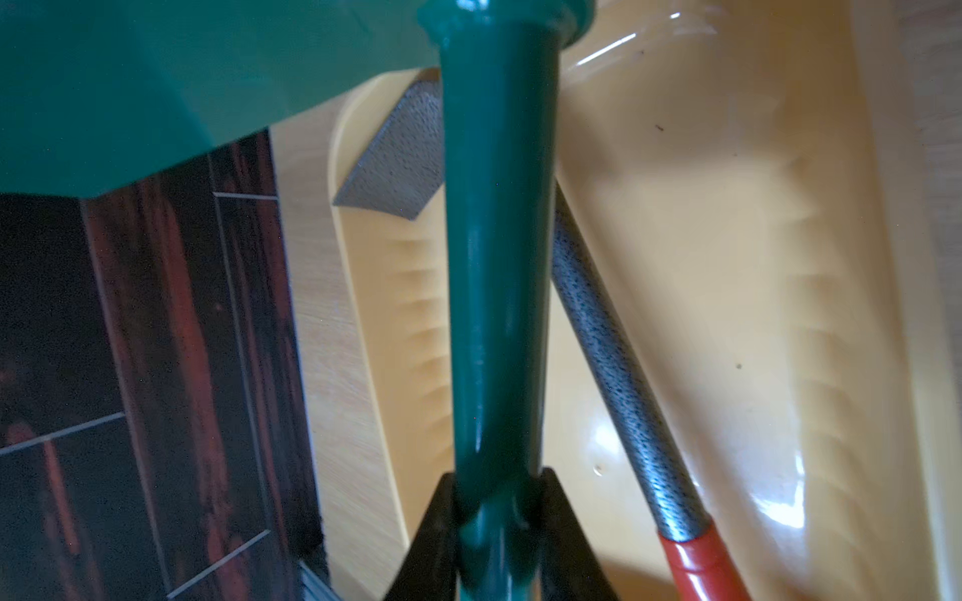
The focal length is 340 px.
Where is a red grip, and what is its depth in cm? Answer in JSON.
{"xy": [703, 566], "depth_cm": 13.1}
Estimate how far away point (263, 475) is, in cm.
49.6
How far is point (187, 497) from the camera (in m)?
0.422
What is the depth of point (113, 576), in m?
0.374
